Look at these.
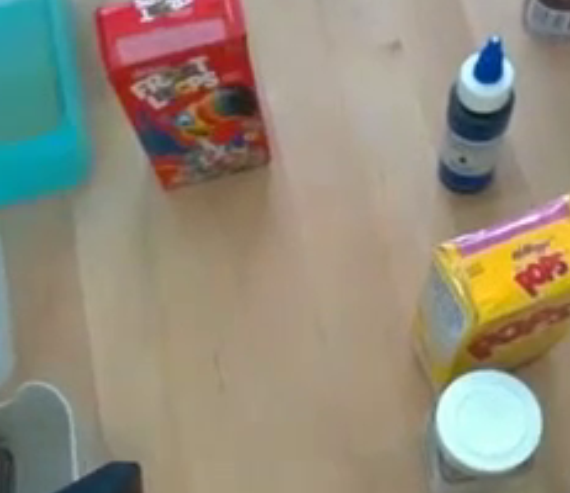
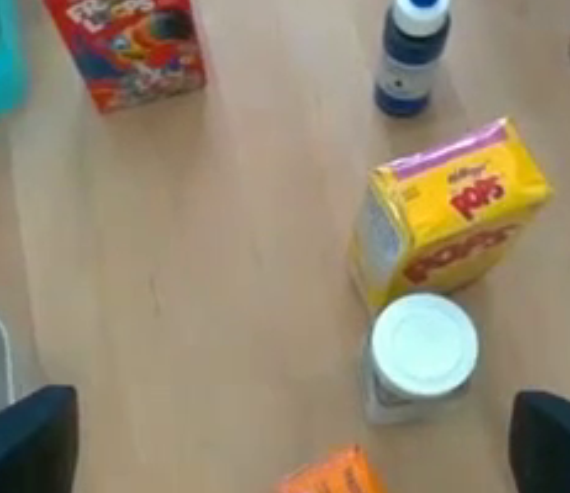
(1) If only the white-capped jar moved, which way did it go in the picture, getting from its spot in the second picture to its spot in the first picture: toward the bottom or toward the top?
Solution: toward the bottom
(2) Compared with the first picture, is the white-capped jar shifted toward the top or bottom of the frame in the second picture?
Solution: top
